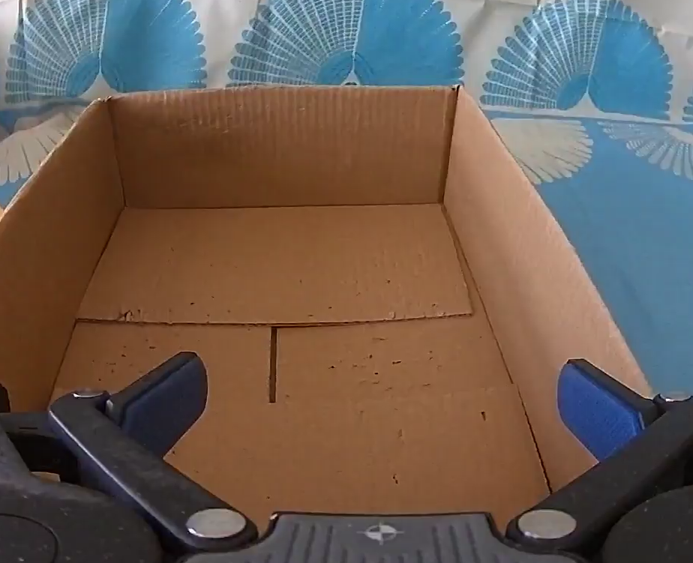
what is distance between the spot at (340, 171) and the spot at (285, 402)
Use cm. Round it. 19 cm
Is it the case that the spot at (18, 125) is closer to the camera than the spot at (285, 402)? Yes or no? no
Work out how far the spot at (158, 184) is from the camera's viewpoint. Use cm. Round it. 42 cm
What distance is the spot at (58, 431) from the camera at (cm)? Round it. 8 cm
What's the distance from my viewpoint to the spot at (141, 187) (cm)? Round it. 43 cm
The spot at (568, 49) and the spot at (340, 171): which of them is farther from the lens? the spot at (568, 49)
